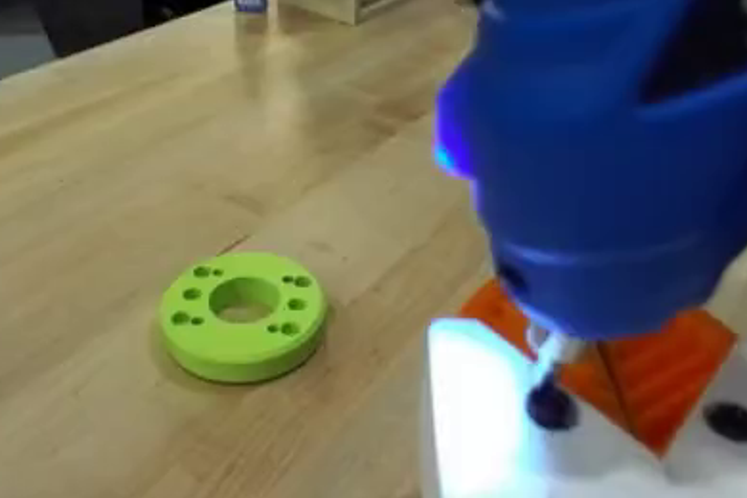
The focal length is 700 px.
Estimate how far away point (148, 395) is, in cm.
35.4
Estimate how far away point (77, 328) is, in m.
0.387
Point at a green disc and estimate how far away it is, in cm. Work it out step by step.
Position in the image: (244, 307)
Edge pixels: (159, 317), (322, 317)
Size in pixels = 322 - 159 = 163 px
True size ≈ 8.6 cm
Distance from the camera = focal length · true size / size in pixels = 700 · 8.6 / 163 = 36.9 cm
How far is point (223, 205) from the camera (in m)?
0.486
